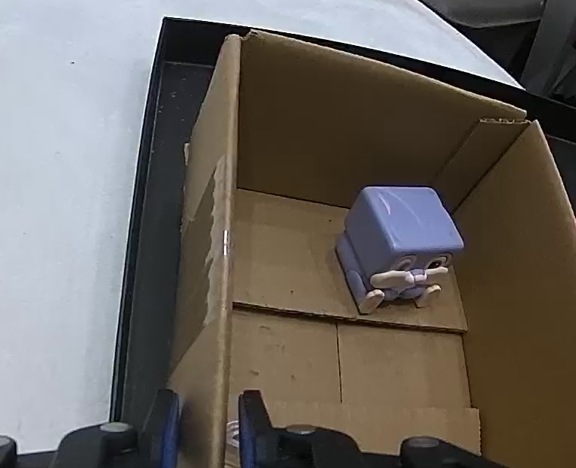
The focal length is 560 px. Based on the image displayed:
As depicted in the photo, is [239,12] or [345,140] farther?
[239,12]

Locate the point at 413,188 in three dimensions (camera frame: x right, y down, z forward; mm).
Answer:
(59, -22, 258)

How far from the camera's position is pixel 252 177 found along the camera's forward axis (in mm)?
275

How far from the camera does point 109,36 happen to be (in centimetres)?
34.8

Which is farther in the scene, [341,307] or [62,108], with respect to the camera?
[62,108]

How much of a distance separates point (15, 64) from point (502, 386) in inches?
12.98

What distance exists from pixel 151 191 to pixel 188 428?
159mm

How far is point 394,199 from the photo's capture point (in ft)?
0.82

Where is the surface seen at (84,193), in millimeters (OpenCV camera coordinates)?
(-102, -21, 270)

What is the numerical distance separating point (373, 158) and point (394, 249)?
0.05 meters

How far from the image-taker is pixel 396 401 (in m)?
0.24

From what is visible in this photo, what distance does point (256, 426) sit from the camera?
11.1cm

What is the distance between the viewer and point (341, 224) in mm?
286

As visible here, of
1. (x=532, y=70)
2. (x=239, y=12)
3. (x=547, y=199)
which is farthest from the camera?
(x=532, y=70)

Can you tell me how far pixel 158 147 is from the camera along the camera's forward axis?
0.29 metres

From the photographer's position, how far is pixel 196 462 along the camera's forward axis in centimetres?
13.0

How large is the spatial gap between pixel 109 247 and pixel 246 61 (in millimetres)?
108

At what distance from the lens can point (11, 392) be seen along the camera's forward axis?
20.2 cm

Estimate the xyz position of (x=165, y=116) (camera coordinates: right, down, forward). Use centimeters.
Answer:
(-6.9, -6.8, 31.1)

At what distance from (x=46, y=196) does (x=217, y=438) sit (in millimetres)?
186

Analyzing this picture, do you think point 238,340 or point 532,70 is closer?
point 238,340

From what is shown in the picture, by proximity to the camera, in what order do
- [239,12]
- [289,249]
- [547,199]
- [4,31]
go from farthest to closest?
[239,12]
[4,31]
[289,249]
[547,199]

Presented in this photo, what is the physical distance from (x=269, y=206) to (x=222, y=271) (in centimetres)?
13.4
